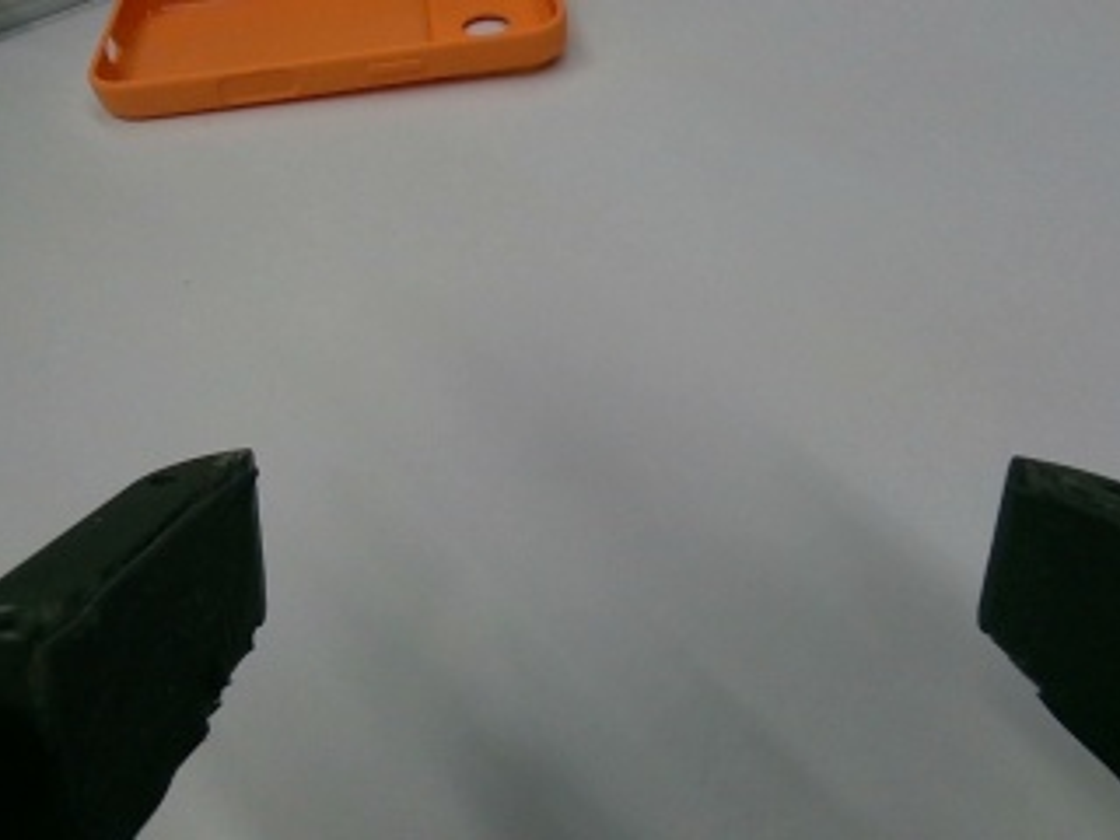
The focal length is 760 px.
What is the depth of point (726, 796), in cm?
12.2
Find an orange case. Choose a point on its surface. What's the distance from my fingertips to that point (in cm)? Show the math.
Where the fingertips would meet: at (605, 464), depth ≈ 11.2 cm
Orange case: at (194, 54), depth ≈ 26.1 cm
Ahead = object depth − fingertip depth = 26.1 − 11.2 = 14.9 cm
Right of the fingertips ≈ -13.0 cm
Down from the fingertips ≈ -13.3 cm
Straight-line distance = √(ahead² + right² + down²) = √(14.9² + (-13.0)² + (-13.3)²) = 23.8 cm
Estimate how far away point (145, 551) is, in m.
0.065
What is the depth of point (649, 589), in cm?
14.4
